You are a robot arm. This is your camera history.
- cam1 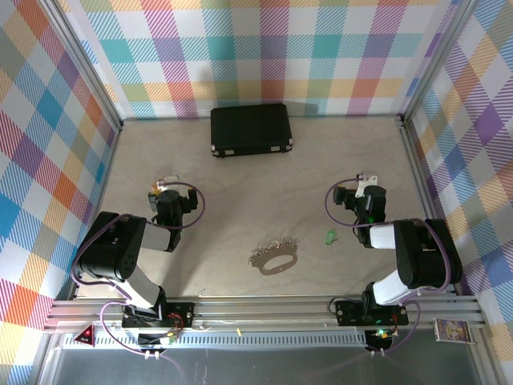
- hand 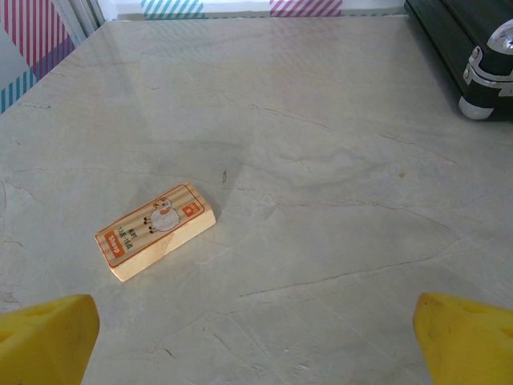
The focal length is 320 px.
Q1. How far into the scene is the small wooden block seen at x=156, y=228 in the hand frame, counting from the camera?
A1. 16.7 centimetres.

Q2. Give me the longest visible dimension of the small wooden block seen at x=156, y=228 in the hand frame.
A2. 5.9 centimetres.

